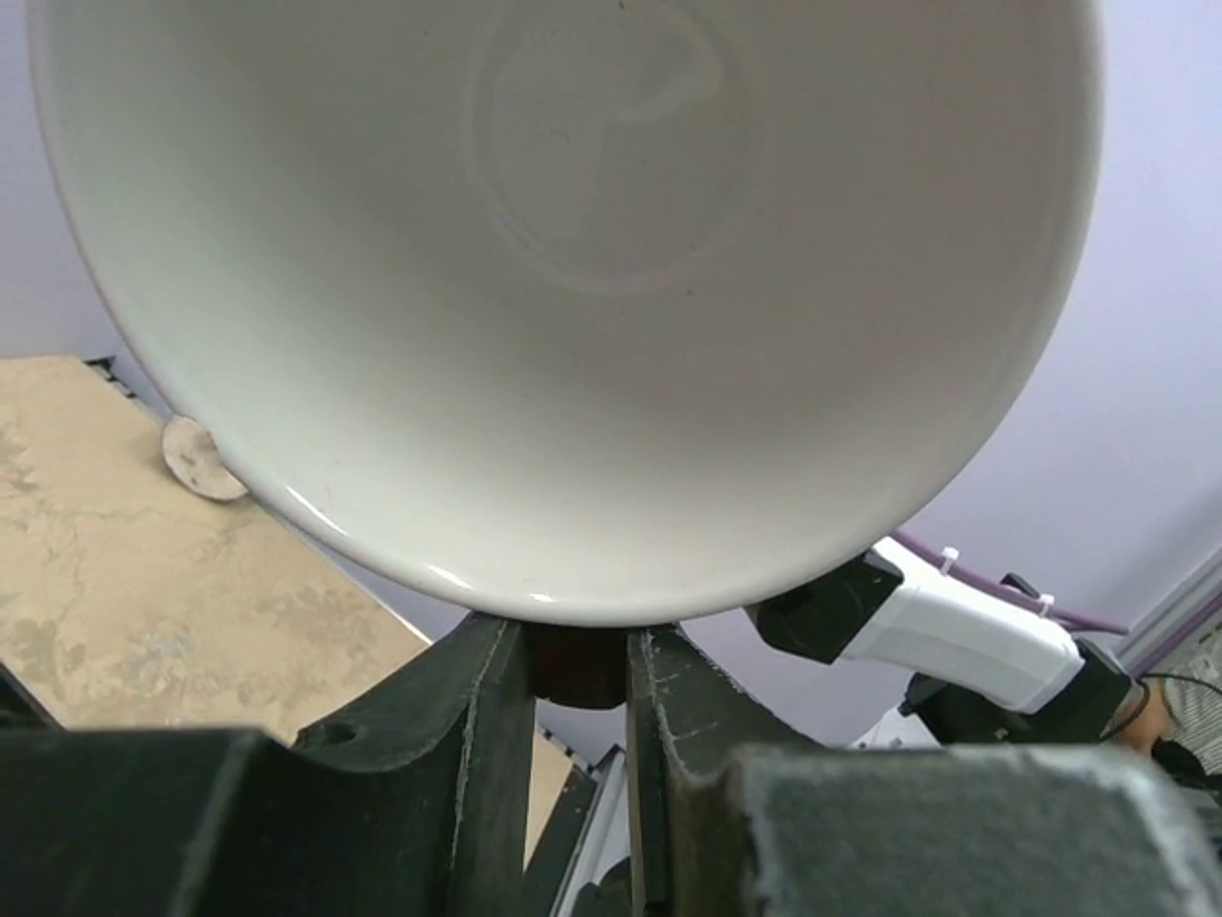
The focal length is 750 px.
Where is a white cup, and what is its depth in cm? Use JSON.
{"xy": [592, 310], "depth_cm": 14.1}
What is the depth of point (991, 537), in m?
0.695
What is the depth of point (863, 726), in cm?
77.8
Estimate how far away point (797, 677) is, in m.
0.779
